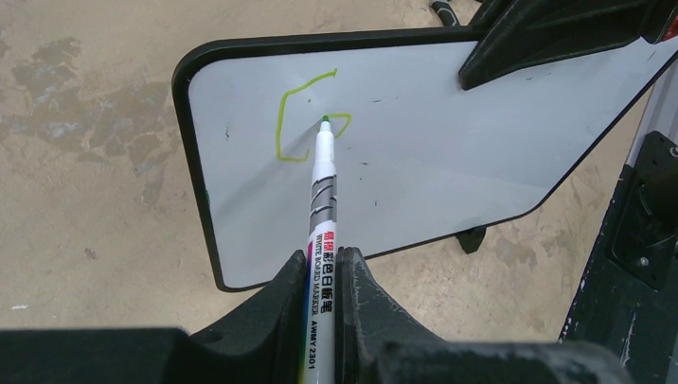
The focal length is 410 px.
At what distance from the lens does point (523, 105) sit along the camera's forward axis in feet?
0.753

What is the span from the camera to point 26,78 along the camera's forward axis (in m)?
0.338

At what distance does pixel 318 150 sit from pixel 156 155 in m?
0.229

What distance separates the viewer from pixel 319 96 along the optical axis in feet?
0.561

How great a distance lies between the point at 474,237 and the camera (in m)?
0.368

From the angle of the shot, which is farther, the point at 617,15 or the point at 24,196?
the point at 24,196

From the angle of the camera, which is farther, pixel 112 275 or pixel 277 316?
pixel 112 275

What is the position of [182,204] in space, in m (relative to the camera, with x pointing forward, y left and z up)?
(0.334, 0.127, -0.010)

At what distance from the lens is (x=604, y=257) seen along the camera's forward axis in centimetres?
42.1

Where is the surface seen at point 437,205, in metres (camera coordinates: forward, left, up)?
(0.294, -0.072, -0.010)

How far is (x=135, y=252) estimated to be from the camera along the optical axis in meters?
0.315

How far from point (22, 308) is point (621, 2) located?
1.288 feet

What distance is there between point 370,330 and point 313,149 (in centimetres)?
13.2

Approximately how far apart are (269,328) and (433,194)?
0.218 meters

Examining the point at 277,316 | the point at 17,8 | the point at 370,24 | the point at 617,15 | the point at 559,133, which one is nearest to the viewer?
the point at 277,316

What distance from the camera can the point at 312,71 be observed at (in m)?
0.159

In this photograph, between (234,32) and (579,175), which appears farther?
(579,175)

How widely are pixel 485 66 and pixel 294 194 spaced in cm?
11.5

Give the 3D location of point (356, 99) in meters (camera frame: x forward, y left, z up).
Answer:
(0.180, -0.008, 0.041)

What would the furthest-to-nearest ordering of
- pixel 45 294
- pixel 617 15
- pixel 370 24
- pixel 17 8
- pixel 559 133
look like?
pixel 370 24 > pixel 17 8 > pixel 45 294 > pixel 559 133 > pixel 617 15

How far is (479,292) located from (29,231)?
1.215 feet

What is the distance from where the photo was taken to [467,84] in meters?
0.193

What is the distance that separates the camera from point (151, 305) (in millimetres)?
305
